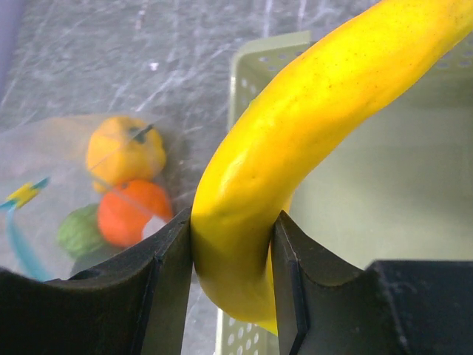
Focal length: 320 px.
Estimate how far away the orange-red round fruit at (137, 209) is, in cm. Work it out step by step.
Actual span ≈ 7.2 cm
Edge pixels: (99, 228), (166, 195)
Span in the image = √((166 − 99)² + (228 − 195)²) = 75 px
Distance = focal length × actual span ÷ span in the image = 320 × 7.2 ÷ 75 = 30.7 cm
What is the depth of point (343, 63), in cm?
9.9
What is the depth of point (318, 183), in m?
0.306
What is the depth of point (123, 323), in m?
0.060
